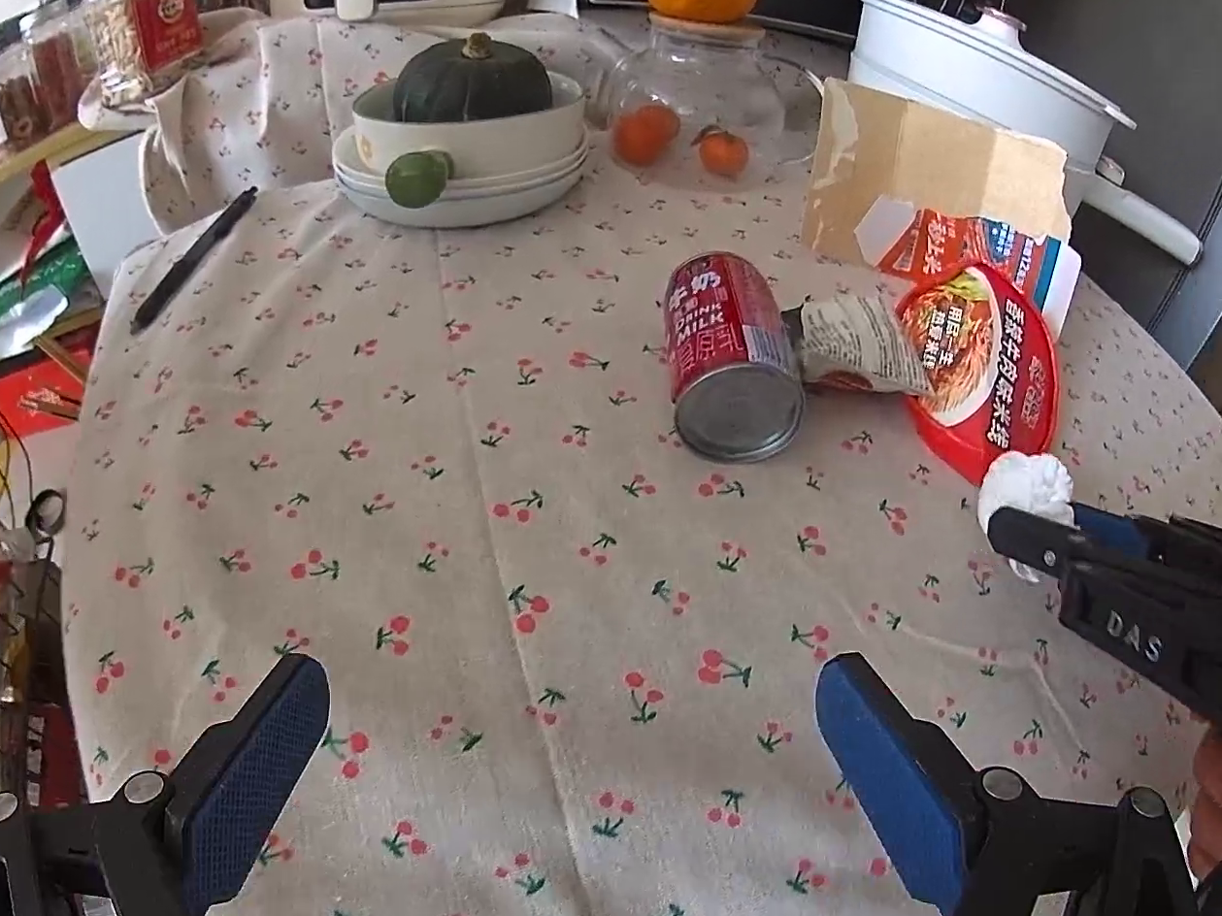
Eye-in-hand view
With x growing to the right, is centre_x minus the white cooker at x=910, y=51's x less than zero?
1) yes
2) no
1) yes
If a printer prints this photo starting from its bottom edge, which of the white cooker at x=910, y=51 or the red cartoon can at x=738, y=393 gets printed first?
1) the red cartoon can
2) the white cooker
1) the red cartoon can
